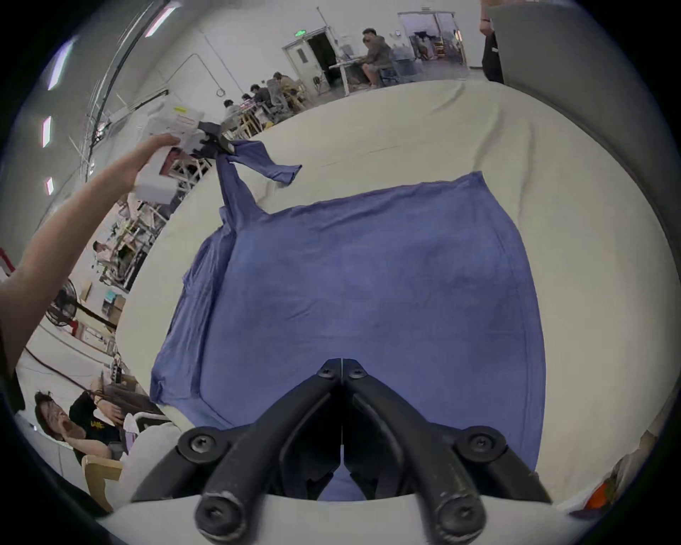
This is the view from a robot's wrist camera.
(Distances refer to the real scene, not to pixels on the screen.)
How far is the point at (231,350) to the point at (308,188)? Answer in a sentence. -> A straight line from the point at (231,350) to the point at (308,188) would be 12 in long.
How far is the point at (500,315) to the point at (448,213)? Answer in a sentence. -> A straight line from the point at (500,315) to the point at (448,213) would be 5 in long.
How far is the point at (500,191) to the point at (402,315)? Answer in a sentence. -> A straight line from the point at (500,191) to the point at (402,315) would be 9 in long.
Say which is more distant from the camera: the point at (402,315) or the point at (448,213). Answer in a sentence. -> Comparing the point at (448,213) and the point at (402,315), the more distant object is the point at (448,213).
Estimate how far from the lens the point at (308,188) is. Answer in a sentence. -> The point at (308,188) lies at roughly 14 in from the camera.
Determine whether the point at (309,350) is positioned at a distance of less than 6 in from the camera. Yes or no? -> No.
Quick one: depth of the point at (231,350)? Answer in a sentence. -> Measured from the camera, the point at (231,350) is 9 in away.
